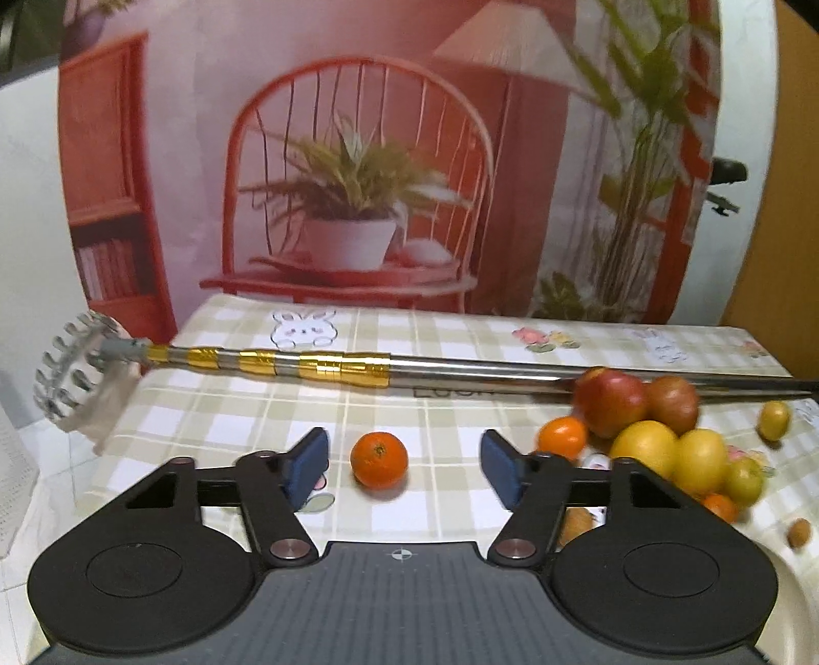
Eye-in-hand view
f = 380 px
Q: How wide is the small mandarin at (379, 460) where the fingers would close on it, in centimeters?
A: Just about 4 centimeters.
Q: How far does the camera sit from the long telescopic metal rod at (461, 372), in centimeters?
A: About 33 centimeters.
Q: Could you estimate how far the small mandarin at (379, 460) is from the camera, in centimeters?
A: Somewhere near 23 centimeters.
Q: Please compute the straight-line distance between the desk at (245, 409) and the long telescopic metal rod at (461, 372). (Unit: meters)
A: It's about 0.19 meters.
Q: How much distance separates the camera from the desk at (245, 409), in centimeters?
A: Depth: 30 centimeters.
